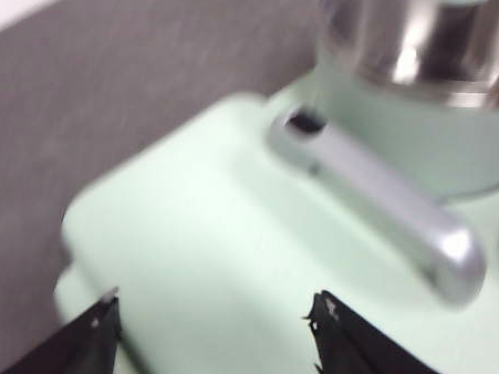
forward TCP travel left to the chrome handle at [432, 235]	101 millimetres.
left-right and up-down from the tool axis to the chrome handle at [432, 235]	Right 102 millimetres and down 32 millimetres.
